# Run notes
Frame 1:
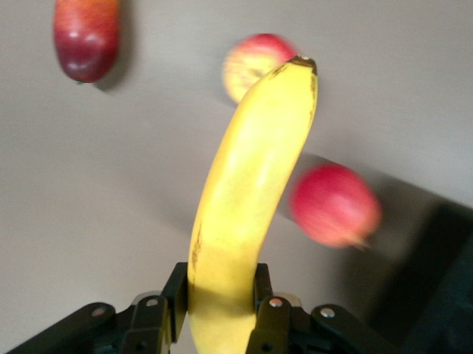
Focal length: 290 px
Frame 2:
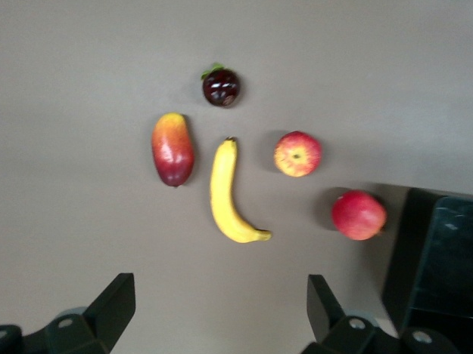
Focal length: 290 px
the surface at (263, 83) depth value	0.488 metres
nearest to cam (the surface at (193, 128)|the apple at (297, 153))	the apple at (297, 153)
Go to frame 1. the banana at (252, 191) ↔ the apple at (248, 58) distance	0.169 metres
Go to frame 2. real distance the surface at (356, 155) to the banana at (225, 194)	0.230 metres
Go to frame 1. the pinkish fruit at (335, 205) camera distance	0.255 metres
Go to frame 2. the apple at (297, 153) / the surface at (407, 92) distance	0.211 metres
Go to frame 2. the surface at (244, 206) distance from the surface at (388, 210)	0.253 metres
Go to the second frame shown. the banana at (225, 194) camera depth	0.495 metres
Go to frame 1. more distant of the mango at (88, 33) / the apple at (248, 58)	the mango
